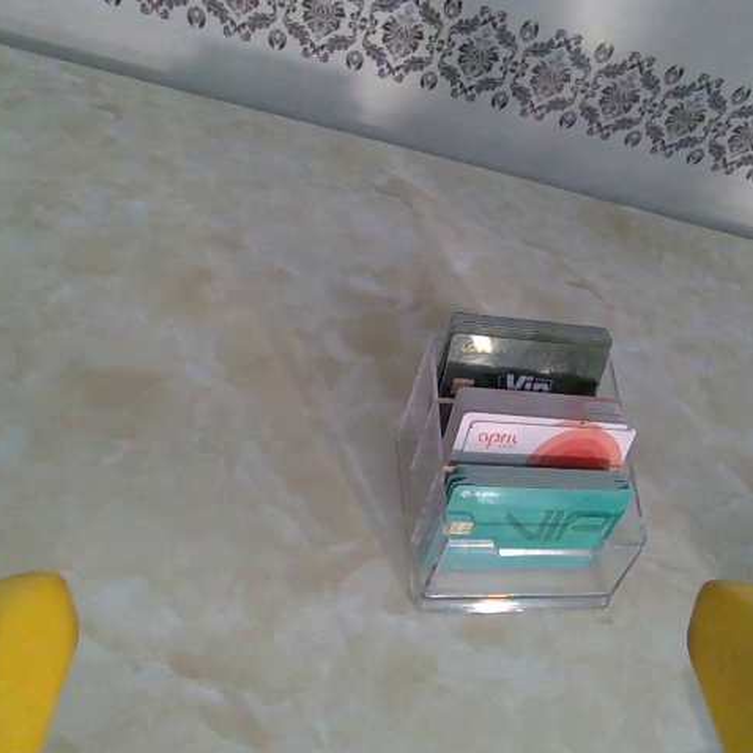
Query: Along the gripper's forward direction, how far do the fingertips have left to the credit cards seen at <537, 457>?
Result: Around 178 millimeters forward.
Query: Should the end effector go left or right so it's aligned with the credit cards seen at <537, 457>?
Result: Right, no doubt.
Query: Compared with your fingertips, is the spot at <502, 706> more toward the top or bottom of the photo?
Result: The spot at <502, 706> is closer to the bottom edge than the fingertips.
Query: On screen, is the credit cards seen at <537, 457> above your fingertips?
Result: Yes.
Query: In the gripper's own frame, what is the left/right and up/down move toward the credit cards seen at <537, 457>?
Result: The gripper should go 74 millimeters right and 88 millimeters down.
